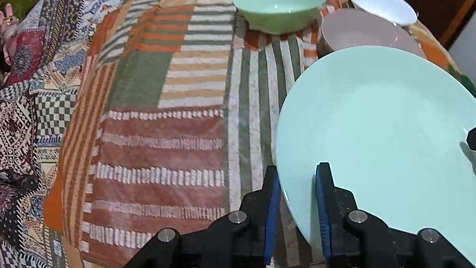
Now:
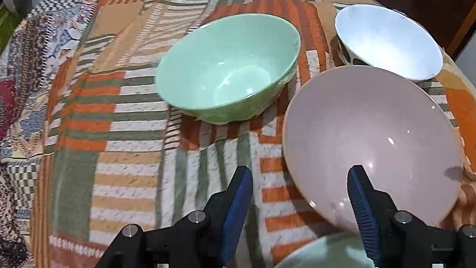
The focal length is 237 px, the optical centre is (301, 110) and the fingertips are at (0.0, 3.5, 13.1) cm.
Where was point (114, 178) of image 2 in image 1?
[188, 66]
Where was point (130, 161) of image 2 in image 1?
[203, 56]
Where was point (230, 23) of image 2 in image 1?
out of view
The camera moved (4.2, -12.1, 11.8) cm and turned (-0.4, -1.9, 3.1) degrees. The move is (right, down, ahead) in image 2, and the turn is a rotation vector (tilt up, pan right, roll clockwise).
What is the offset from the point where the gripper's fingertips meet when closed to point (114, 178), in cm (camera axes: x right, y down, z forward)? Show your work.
Match in image 1: (188, 66)
Lens distortion: too large to triangulate
Depth ≈ 17.4 cm
Right of the camera ≈ -18.6 cm
Down from the camera ≈ 6.7 cm
From the fingertips = (right, down, depth) - fingertips = (-18.6, 6.7, 17.4) - (0.0, 3.5, 13.1) = (-18.6, 3.2, 4.3) cm
Is that point where the fingertips would close? no
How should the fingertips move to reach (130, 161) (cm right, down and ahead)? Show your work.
Match in image 1: (203, 56)
Lens distortion: too large to triangulate
Depth ≈ 18.7 cm
Right of the camera ≈ -17.0 cm
Down from the camera ≈ 5.1 cm
From the fingertips = (right, down, depth) - fingertips = (-17.0, 5.1, 18.7) - (0.0, 3.5, 13.1) = (-17.0, 1.6, 5.6) cm
Is that point where the fingertips would close? no
